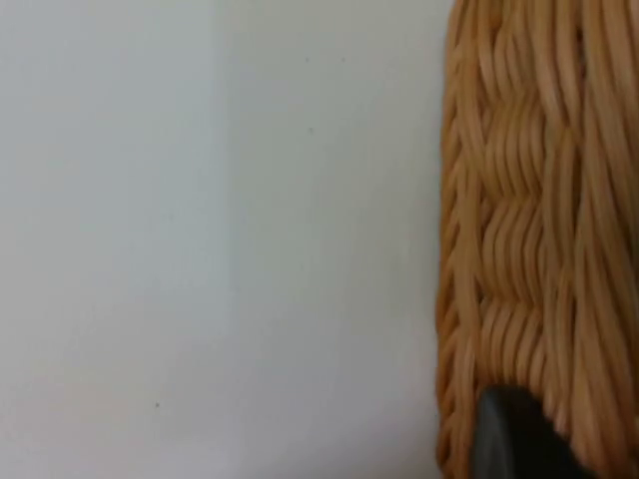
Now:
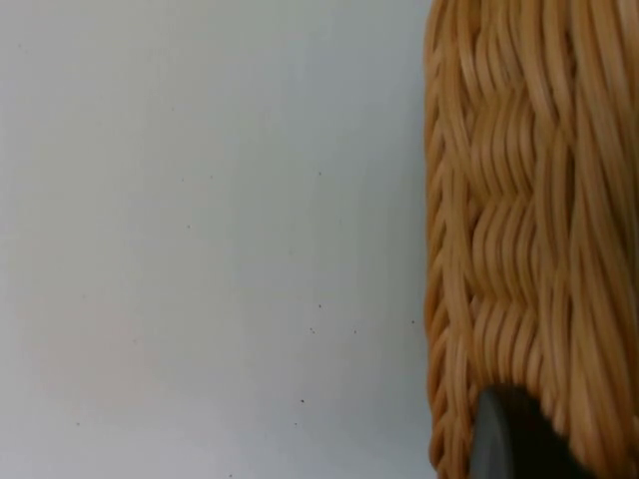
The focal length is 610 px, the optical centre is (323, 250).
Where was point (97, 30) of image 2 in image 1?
out of view
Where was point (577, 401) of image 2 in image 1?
on the gripper
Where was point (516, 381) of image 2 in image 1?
on the gripper
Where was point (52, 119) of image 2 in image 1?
out of view
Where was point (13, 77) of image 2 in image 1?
out of view
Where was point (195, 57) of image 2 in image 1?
out of view
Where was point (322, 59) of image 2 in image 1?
out of view
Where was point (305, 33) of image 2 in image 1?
out of view
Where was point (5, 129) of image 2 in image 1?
out of view
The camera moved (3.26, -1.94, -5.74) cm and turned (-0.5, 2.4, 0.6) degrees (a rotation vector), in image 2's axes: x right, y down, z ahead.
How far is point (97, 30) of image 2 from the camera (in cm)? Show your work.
Same point in image 1: out of view, so can't triangulate
Depth by eye ≈ 17.3 cm
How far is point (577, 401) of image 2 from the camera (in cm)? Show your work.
Same point in image 1: it moves with the camera, so can't triangulate
Depth by eye ≈ 8.8 cm
